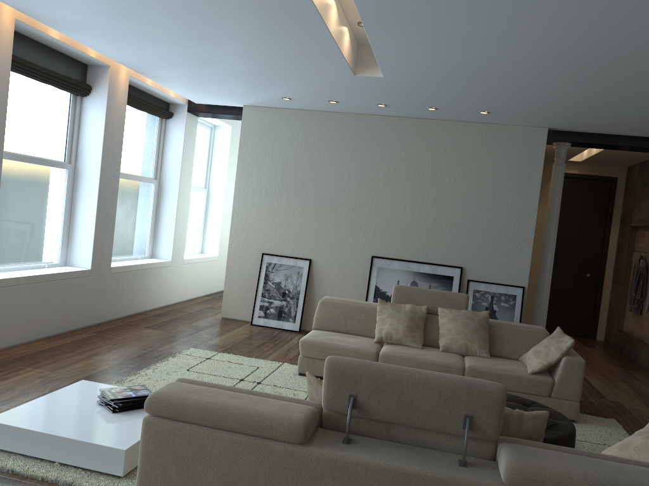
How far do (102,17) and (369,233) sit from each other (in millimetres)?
4119

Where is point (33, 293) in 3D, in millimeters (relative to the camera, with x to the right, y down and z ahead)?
(-2888, 501, 5587)

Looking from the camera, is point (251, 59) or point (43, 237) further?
point (43, 237)

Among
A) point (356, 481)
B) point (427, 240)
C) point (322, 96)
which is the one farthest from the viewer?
point (427, 240)

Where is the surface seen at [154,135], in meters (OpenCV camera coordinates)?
(-2.47, -1.58, 8.19)

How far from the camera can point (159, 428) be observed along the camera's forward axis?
2494 millimetres

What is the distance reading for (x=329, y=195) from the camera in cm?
757

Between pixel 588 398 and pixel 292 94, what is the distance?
4721mm

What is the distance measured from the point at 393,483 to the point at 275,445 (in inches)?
20.2

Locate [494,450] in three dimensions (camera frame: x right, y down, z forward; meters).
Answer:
(0.74, 0.91, 2.46)

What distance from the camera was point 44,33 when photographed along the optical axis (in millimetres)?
5304

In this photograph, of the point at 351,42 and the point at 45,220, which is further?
the point at 45,220

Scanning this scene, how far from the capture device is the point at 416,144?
288 inches

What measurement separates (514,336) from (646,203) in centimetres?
434

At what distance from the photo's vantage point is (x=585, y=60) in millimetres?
4331

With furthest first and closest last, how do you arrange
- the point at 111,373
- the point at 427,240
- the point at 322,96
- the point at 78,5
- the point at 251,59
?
1. the point at 427,240
2. the point at 322,96
3. the point at 251,59
4. the point at 111,373
5. the point at 78,5

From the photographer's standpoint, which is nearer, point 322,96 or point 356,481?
point 356,481

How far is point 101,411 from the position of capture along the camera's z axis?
3562mm

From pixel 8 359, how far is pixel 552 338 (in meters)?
4.92

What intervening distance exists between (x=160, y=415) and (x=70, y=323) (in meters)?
4.25

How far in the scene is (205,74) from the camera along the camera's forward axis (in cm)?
625

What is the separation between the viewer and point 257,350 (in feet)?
20.7

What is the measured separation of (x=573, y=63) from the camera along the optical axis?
4.44 metres
